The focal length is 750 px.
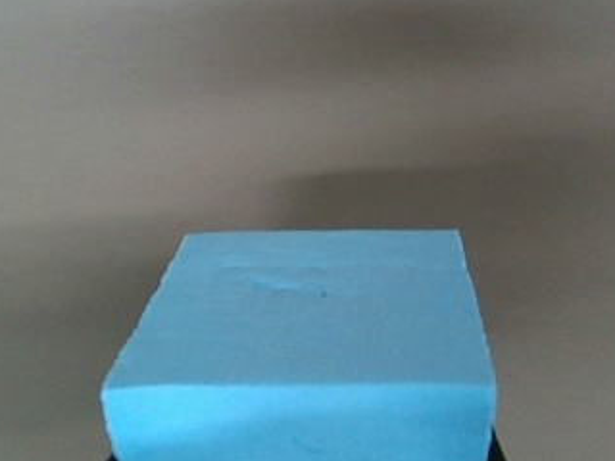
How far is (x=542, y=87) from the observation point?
0.776ft

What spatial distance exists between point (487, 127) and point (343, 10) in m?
0.06

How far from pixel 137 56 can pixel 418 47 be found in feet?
0.29

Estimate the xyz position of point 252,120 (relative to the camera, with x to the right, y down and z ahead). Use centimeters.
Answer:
(-1.7, -3.6, 24.1)

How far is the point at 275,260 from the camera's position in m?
0.17

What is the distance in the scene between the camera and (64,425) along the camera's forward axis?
0.953 feet

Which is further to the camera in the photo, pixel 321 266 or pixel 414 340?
pixel 321 266

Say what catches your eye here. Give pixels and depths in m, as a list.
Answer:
- blue block (300, 421): 0.135 m

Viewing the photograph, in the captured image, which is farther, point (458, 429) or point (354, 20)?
point (354, 20)

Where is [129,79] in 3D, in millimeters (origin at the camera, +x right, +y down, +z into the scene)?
(-56, -48, 235)

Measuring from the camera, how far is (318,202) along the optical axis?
0.25m

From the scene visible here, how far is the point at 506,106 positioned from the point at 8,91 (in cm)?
15.9

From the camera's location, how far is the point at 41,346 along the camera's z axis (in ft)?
0.91

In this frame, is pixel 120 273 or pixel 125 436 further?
pixel 120 273

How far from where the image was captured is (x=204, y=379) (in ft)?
0.44

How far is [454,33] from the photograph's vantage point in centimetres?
22.9

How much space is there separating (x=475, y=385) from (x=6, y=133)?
178mm

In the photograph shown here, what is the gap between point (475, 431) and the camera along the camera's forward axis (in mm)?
133
